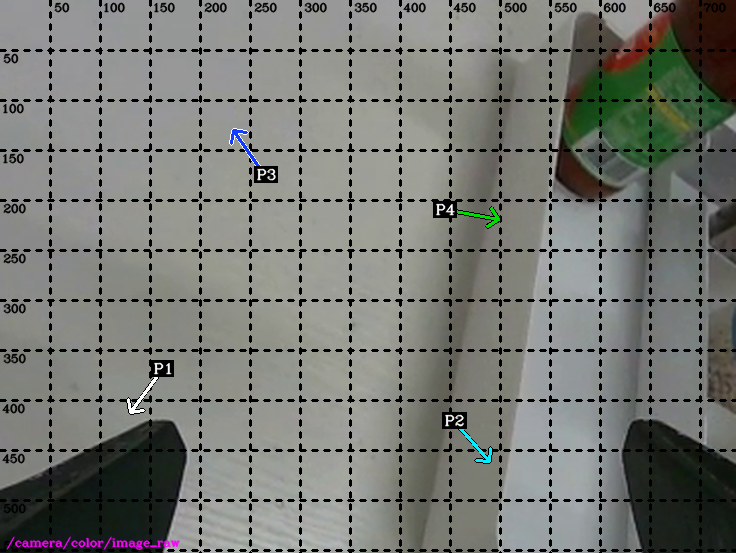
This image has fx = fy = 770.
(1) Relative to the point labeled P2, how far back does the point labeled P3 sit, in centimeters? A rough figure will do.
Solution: 5 centimeters
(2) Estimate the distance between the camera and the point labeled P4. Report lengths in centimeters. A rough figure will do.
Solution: 31 centimeters
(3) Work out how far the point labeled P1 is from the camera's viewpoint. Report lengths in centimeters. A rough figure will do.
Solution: 22 centimeters
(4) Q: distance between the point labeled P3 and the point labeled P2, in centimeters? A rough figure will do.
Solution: 15 centimeters
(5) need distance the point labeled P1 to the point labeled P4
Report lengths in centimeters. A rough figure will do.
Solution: 17 centimeters
